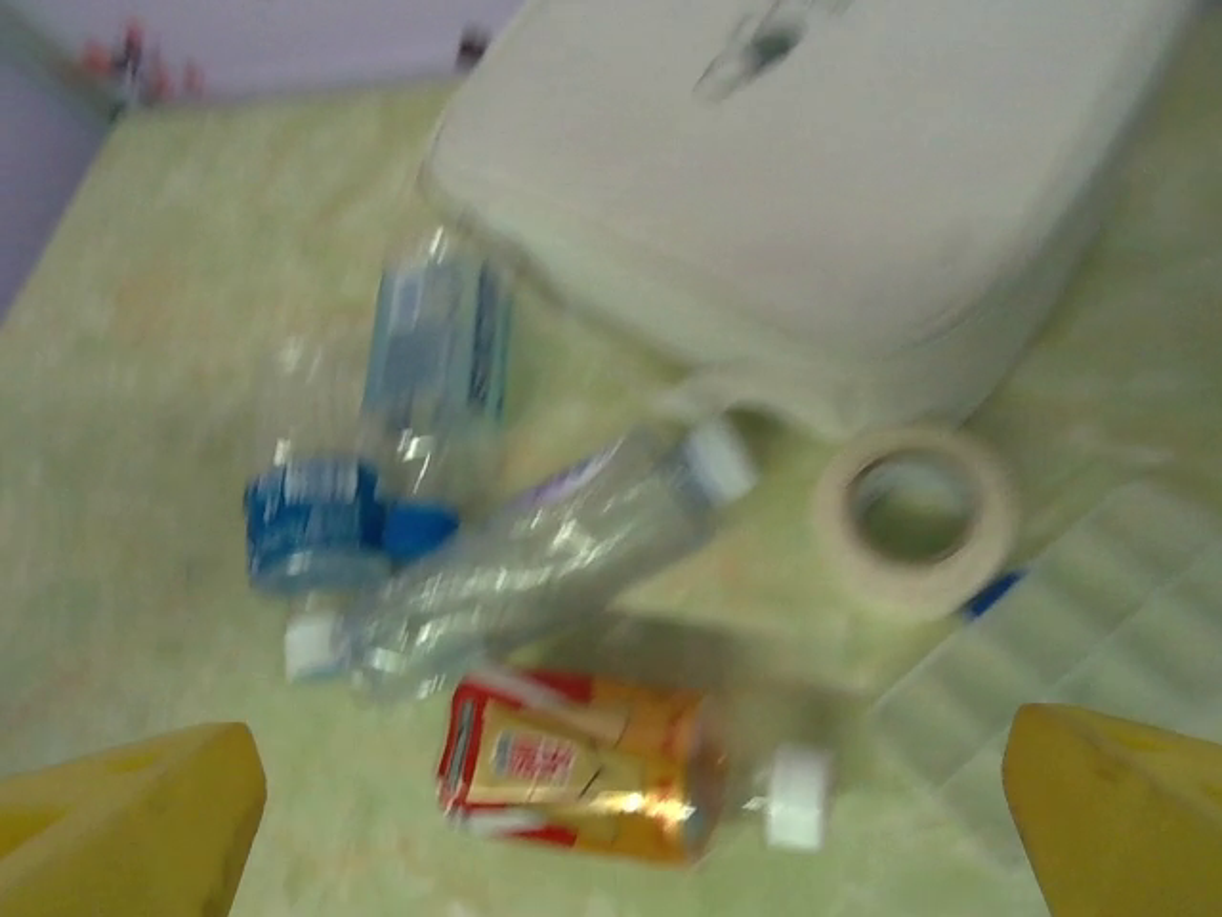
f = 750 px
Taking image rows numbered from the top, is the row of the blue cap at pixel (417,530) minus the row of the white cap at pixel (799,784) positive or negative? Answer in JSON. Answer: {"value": "negative"}
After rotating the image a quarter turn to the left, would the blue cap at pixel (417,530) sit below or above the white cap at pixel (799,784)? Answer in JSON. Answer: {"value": "below"}
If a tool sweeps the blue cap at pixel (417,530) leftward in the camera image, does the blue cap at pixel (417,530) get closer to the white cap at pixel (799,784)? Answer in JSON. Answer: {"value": "no"}
